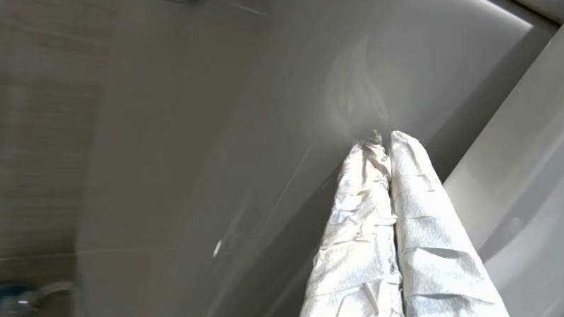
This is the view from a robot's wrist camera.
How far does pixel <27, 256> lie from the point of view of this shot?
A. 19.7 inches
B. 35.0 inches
A. 19.7 inches
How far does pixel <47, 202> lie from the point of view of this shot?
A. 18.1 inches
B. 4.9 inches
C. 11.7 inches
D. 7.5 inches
A. 18.1 inches
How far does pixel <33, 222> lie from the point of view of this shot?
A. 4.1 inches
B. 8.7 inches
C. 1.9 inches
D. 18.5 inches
D. 18.5 inches
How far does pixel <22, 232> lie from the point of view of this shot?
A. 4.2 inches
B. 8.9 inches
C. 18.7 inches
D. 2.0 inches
C. 18.7 inches
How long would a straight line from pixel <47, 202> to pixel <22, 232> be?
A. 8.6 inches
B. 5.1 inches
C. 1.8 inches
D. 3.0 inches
C. 1.8 inches
